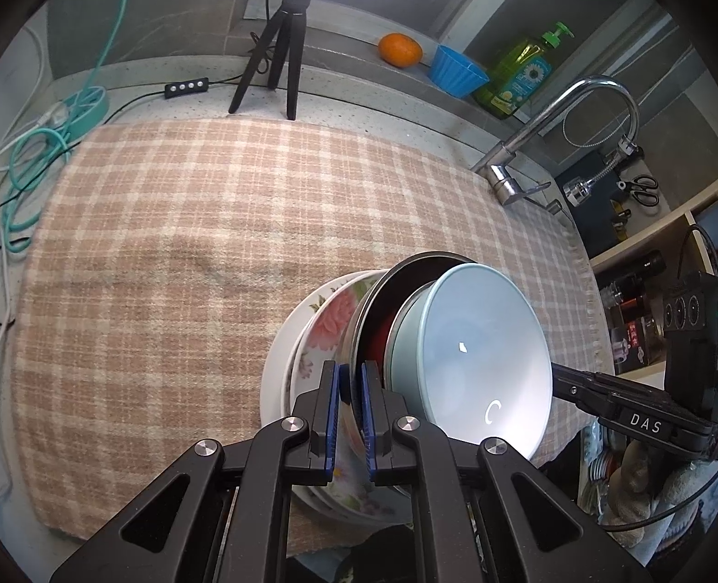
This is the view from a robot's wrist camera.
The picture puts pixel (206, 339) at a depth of 18 centimetres.
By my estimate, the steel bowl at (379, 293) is 14 centimetres from the camera.
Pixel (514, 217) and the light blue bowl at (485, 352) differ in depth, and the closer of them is the light blue bowl at (485, 352).
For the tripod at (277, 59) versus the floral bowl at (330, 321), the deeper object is the tripod.
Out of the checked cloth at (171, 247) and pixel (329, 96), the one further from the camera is pixel (329, 96).
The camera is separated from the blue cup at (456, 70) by 35 centimetres.
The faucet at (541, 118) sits 29 centimetres from the camera.
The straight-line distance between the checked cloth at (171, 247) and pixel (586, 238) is 81 centimetres.
